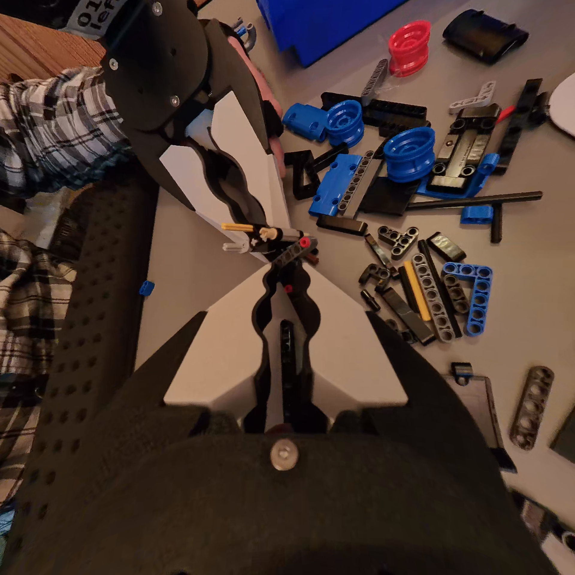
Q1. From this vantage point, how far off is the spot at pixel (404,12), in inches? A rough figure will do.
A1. 9

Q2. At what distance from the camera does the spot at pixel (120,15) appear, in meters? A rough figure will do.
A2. 0.13

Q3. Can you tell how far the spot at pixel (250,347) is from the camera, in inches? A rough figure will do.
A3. 3

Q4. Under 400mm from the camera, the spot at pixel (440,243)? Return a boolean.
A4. true

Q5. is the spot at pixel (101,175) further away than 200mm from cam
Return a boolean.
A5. true

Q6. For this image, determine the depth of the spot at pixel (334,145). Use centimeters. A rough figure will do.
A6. 21

